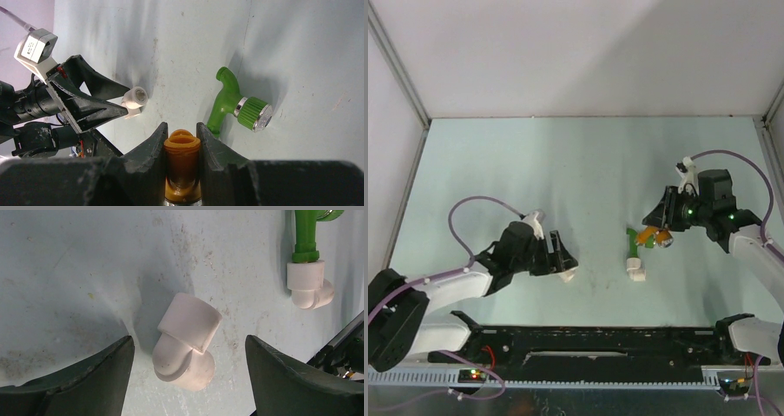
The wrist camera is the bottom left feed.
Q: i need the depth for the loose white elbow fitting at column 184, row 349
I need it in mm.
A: The depth is 144mm.
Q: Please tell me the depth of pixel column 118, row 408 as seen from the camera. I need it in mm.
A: Its depth is about 118mm.
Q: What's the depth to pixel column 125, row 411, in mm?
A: Around 162mm.
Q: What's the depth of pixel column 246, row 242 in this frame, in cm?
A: It's about 20.6cm away.
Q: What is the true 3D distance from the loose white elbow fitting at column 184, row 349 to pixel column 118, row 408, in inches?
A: Estimated: 2.0in.
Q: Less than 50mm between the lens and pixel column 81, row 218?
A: no
